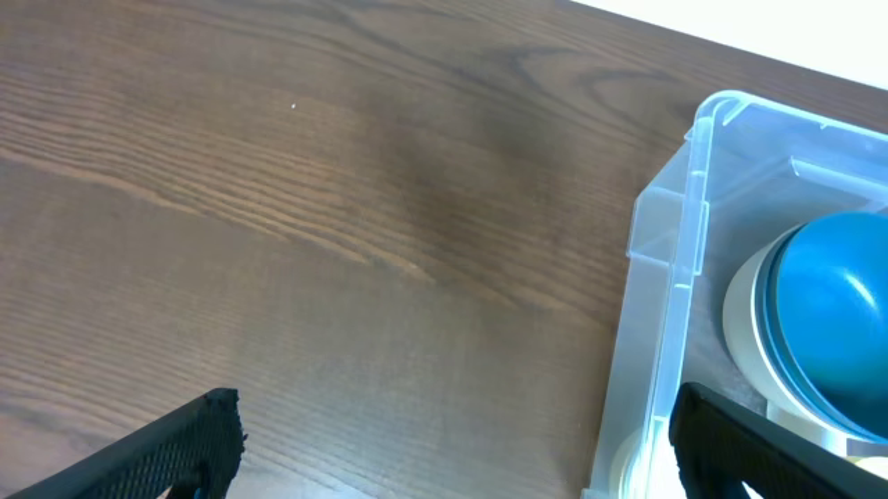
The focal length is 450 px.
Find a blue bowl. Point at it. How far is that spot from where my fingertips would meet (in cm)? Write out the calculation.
Where the fingertips would meet: at (442, 409), depth ≈ 9.5 cm
Blue bowl: at (824, 293), depth ≈ 38.2 cm
Ahead = object depth − fingertip depth = 38.2 − 9.5 = 28.7 cm
Right of the fingertips ≈ 32.5 cm
Down from the fingertips ≈ 0.3 cm
Straight-line distance = √(ahead² + right² + down²) = √(28.7² + 32.5² + 0.3²) = 43.4 cm
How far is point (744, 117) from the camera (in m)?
0.319
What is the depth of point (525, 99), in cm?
45.9
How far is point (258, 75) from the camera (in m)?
0.441
